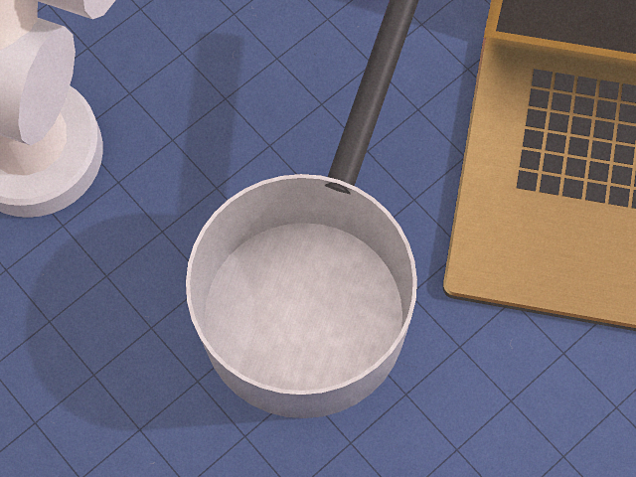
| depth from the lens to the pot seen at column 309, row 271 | 1.039 meters |
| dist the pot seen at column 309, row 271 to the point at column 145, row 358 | 0.149 meters |
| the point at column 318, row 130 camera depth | 1.086 meters |
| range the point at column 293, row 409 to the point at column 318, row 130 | 0.250 meters |
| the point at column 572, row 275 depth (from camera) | 1.028 meters |
